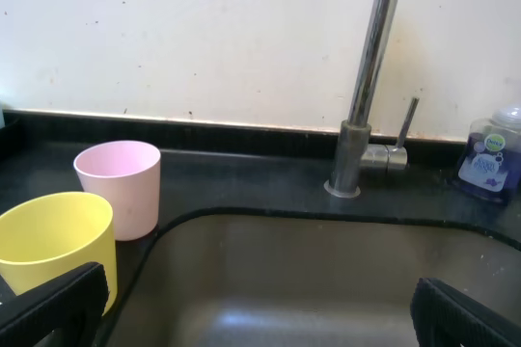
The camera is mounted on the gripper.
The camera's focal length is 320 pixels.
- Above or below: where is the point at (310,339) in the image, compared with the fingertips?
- Below.
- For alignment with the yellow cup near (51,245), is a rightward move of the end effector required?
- No.
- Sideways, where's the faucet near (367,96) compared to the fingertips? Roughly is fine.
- 12 centimeters to the right.
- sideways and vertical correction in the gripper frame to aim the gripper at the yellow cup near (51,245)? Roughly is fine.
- 17 centimeters to the left / 9 centimeters down.
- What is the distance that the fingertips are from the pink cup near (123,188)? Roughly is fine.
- Approx. 22 centimeters.
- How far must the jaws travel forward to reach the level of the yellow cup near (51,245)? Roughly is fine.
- Approx. 12 centimeters.
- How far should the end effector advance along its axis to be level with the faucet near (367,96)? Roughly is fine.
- Approx. 30 centimeters.
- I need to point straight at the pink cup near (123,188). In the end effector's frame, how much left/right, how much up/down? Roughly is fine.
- 12 centimeters to the left / 6 centimeters down.
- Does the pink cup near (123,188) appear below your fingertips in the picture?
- No.
